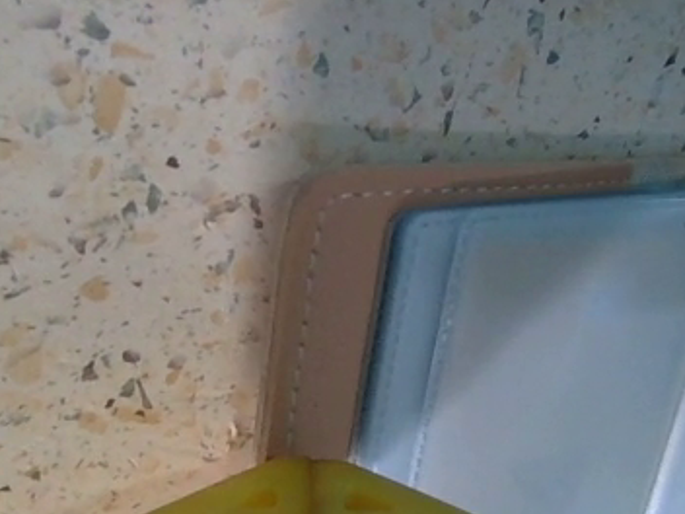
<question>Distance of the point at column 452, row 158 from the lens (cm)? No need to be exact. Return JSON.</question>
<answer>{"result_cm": 10}</answer>
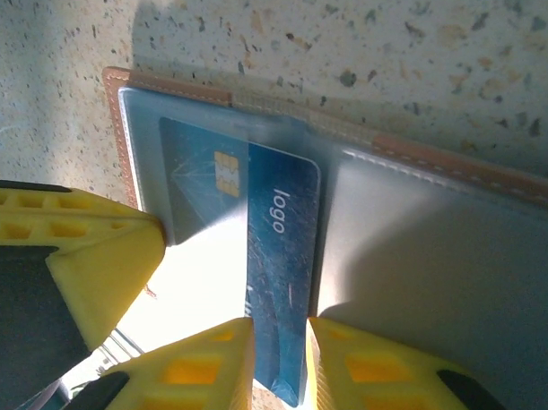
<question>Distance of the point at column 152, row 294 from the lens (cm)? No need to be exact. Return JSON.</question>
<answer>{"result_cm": 17}</answer>
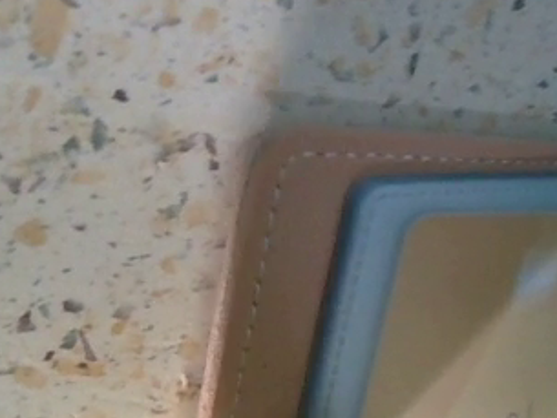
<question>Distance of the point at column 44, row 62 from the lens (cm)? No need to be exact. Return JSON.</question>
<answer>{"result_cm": 6}</answer>
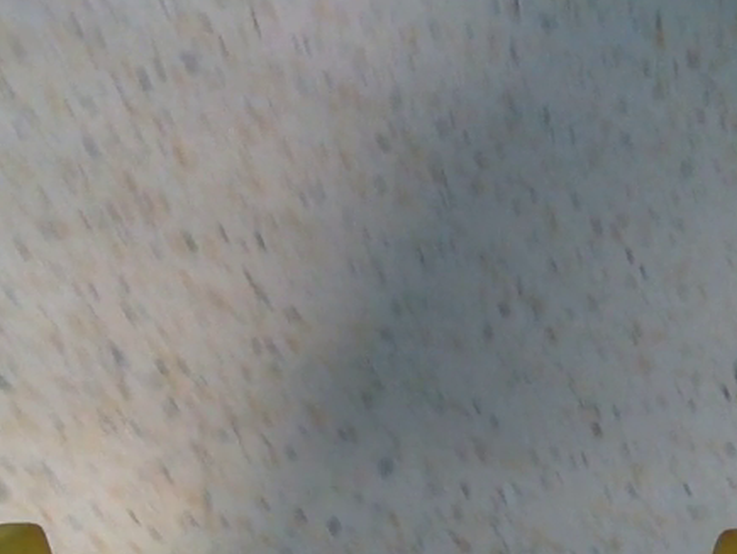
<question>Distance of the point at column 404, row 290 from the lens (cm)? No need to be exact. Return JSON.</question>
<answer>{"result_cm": 16}</answer>
